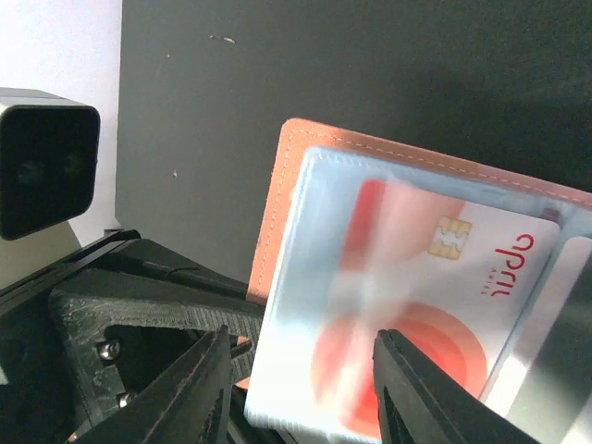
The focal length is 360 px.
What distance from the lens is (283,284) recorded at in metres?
0.111

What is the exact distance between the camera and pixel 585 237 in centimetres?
8.6

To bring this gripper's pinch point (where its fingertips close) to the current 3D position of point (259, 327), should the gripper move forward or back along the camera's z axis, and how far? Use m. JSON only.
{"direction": "forward", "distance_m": 0.026}

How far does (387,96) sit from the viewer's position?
0.469ft

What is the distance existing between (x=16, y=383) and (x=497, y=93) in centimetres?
16.9

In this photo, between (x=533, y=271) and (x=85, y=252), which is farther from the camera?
(x=85, y=252)

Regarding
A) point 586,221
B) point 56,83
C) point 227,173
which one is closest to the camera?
point 586,221

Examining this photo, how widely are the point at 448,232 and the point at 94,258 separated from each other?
0.414ft

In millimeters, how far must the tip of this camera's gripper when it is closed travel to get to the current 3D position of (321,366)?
23

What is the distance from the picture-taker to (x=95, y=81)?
54.2 cm

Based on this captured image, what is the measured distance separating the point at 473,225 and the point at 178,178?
11.13 inches

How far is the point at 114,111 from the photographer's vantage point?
56.7 cm

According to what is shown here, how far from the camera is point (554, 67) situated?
0.098 m

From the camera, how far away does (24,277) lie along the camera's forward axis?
0.408ft

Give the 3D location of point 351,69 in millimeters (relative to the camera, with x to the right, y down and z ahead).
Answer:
(26, -67, 157)

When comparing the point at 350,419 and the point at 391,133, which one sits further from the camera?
the point at 391,133

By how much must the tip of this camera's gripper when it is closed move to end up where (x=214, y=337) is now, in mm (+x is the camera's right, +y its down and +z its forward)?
(-22, -6, -9)

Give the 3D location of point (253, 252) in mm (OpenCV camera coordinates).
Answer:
(-24, 19, 228)

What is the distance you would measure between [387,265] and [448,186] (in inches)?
1.06

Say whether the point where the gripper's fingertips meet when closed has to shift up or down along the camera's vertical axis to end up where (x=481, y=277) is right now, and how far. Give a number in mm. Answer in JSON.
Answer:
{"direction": "up", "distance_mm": 19}

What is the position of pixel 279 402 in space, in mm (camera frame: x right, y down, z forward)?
(-4, 61, 122)

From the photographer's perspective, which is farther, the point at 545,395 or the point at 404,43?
the point at 404,43

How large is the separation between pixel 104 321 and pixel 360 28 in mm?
150

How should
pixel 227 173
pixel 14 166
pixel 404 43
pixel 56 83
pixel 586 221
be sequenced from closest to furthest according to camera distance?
1. pixel 586 221
2. pixel 14 166
3. pixel 404 43
4. pixel 227 173
5. pixel 56 83

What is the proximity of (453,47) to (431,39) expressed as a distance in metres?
0.010

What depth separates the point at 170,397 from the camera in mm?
61

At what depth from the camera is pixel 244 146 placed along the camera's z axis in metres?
0.232
